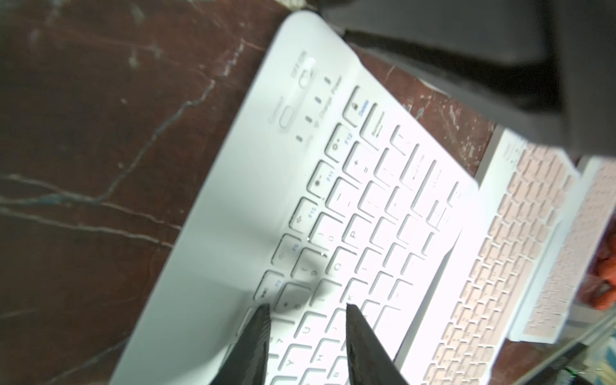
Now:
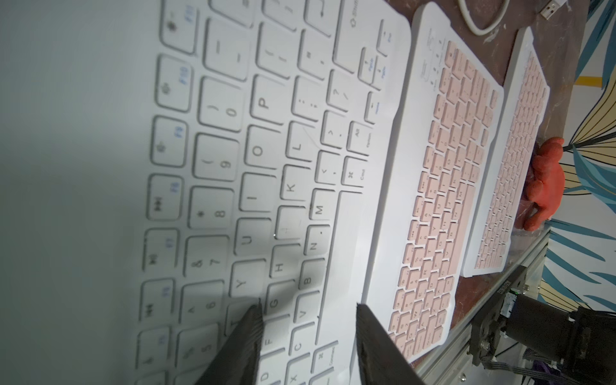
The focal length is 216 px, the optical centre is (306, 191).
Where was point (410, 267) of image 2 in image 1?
[451, 330]
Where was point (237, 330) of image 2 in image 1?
on the gripper
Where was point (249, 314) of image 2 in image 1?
on the gripper
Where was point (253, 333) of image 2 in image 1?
on the gripper
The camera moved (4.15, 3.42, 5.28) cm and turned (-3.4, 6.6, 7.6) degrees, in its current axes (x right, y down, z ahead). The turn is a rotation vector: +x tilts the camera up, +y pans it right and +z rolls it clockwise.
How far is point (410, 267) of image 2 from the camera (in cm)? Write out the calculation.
In image 1: (451, 330)
Lens distortion: small, but non-square pixels can throw off triangulation
Estimated depth ≈ 15.1 cm
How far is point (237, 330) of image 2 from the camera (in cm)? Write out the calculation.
In image 1: it moves with the camera, so can't triangulate
Estimated depth ≈ 7.7 cm
